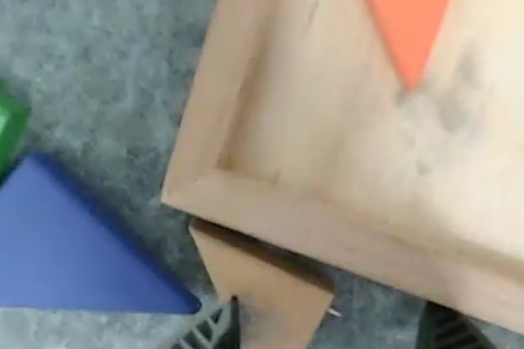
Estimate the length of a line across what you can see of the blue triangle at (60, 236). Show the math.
Physical span ≈ 3.1 cm
Edges: (57, 308), (63, 170)
Apparent span = √((63 - 57)² + (308 - 170)²) = 138 px
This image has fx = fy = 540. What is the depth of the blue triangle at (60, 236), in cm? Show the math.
Depth = focal length × physical span / apparent span = 540 × 3.1 / 138 = 12.1 cm
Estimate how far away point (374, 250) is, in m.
0.11
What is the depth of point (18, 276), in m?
0.12
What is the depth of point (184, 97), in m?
0.12
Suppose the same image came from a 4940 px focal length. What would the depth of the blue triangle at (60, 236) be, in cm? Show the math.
Depth = focal length × physical span / apparent span = 4940 × 3.1 / 138 = 111.0 cm
